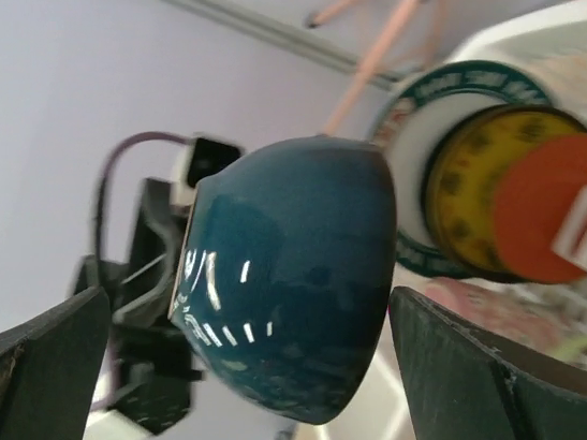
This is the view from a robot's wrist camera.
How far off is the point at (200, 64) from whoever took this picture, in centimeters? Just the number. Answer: 83.5
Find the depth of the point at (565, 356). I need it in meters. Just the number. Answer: 0.374
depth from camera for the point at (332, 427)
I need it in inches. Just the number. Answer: 18.3
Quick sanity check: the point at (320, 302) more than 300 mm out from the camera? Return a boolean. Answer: false
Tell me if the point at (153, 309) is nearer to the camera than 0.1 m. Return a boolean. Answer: false
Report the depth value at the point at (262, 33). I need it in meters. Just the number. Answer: 0.853
